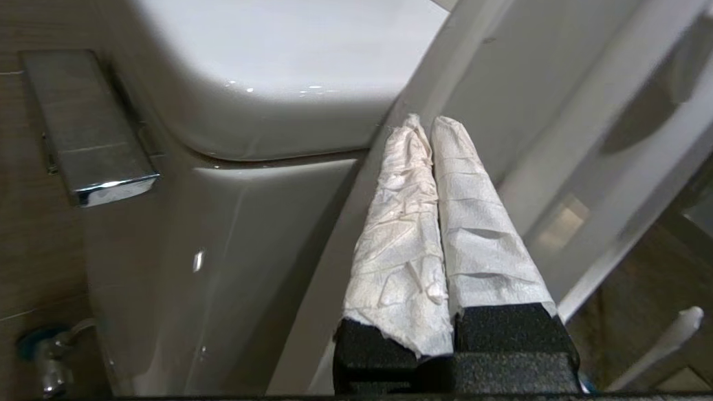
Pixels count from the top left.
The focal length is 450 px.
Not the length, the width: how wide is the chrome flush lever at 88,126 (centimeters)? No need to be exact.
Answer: 3 cm
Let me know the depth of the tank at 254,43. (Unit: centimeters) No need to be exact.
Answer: 15 cm
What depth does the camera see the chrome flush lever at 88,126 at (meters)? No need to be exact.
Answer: 0.15 m
